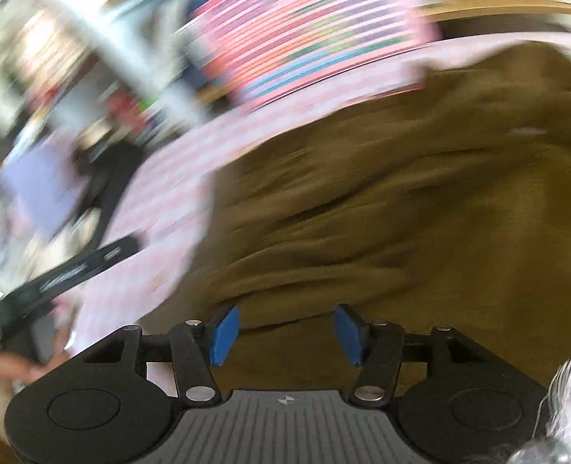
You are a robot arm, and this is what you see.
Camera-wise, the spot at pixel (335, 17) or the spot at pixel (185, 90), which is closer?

Going with the spot at pixel (335, 17).

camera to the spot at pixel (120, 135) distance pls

Maybe 635 millimetres.

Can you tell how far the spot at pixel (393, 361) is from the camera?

The spot at pixel (393, 361) sits about 68 millimetres away.

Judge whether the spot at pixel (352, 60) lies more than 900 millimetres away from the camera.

nope

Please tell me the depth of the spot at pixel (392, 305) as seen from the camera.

I'd estimate 172 millimetres.

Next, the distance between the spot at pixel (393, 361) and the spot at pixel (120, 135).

Close to 786 millimetres.

